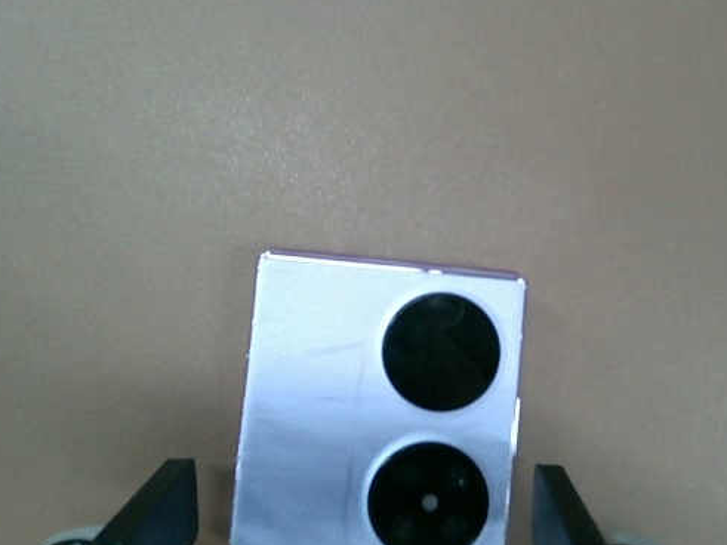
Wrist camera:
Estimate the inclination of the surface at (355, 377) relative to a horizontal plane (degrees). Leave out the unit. 1
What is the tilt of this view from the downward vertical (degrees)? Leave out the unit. 4
